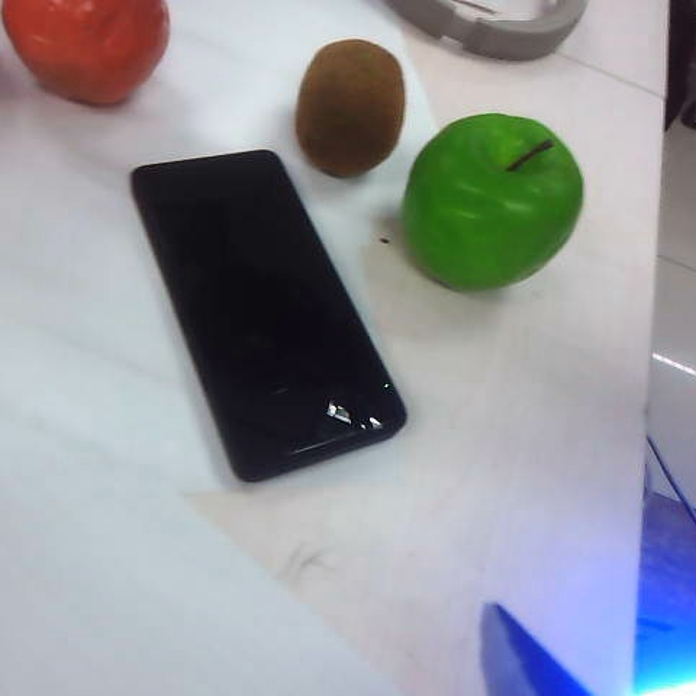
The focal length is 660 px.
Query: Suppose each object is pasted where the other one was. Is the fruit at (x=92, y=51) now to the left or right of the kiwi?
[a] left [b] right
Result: b
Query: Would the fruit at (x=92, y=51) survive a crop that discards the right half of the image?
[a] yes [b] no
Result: a
